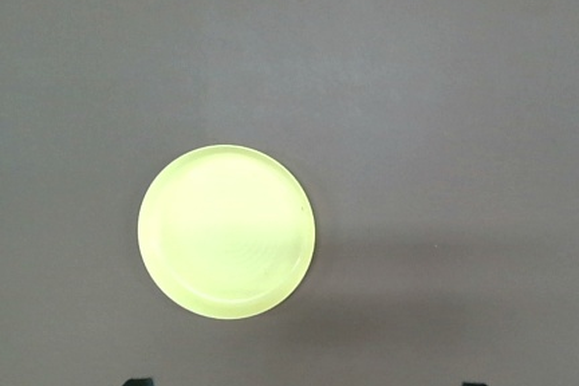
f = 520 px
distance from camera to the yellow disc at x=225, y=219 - 56 cm
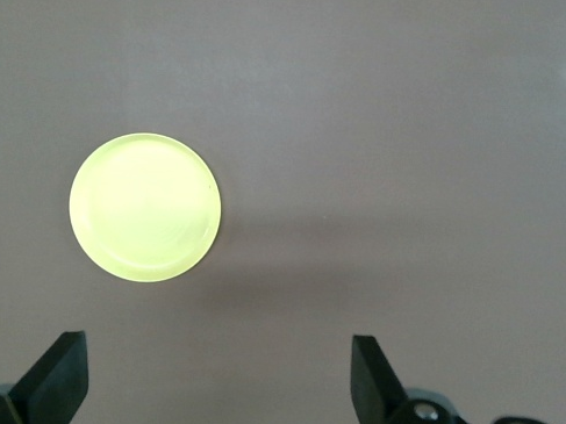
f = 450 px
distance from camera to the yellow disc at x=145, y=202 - 57 cm
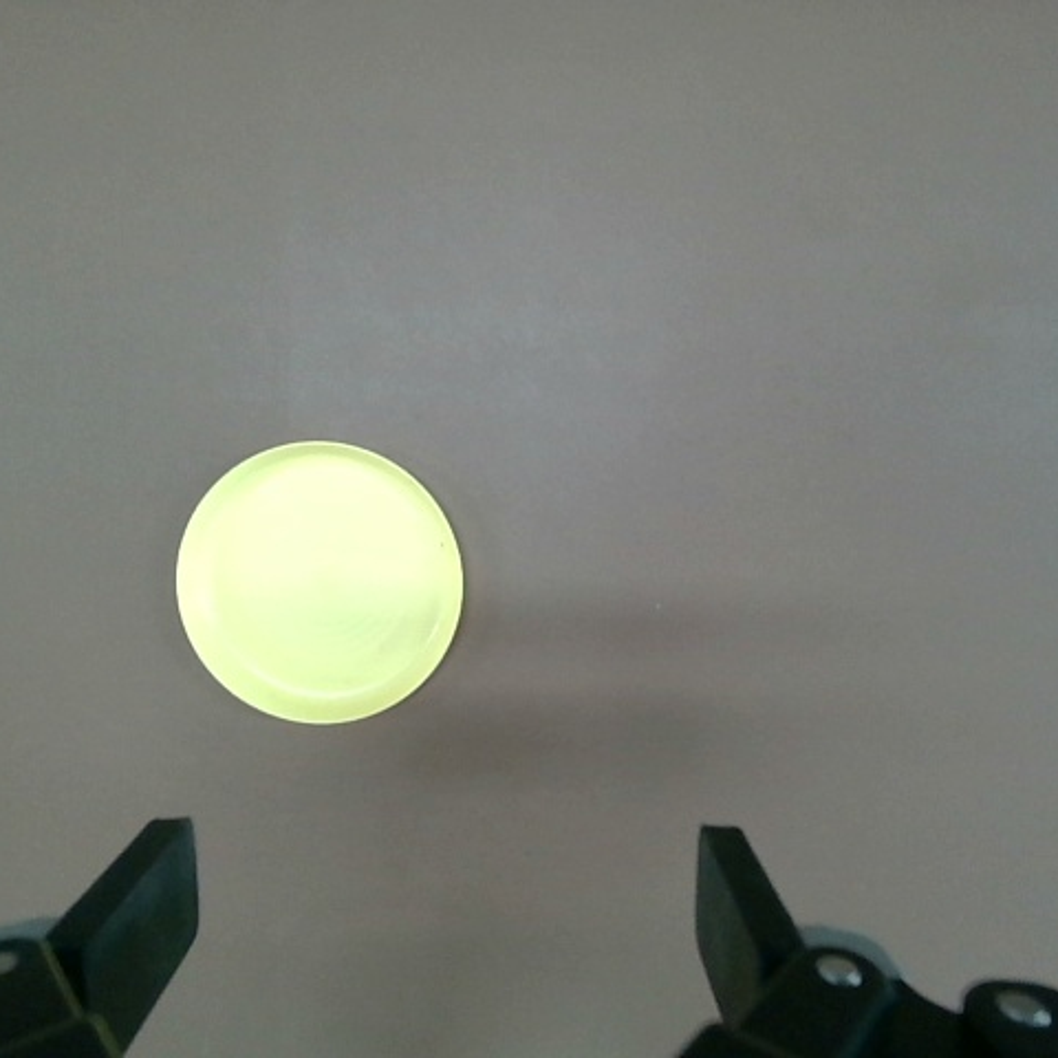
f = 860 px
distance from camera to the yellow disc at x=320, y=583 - 57 cm
